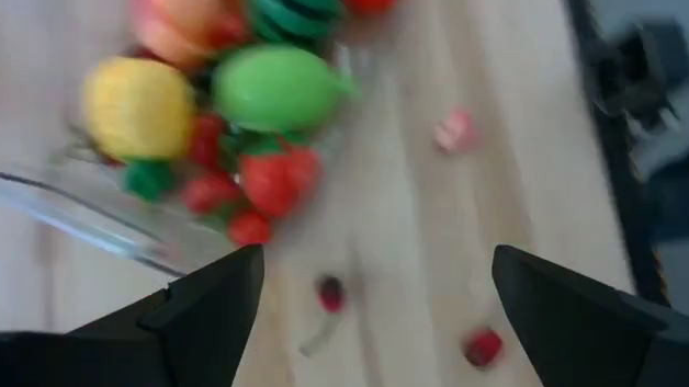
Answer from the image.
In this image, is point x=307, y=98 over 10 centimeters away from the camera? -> Yes
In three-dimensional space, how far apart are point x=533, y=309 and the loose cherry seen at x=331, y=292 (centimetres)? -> Approximately 14.1 centimeters.
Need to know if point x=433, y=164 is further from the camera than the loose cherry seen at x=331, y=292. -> Yes
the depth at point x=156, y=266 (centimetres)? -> I'd estimate 22.6 centimeters.
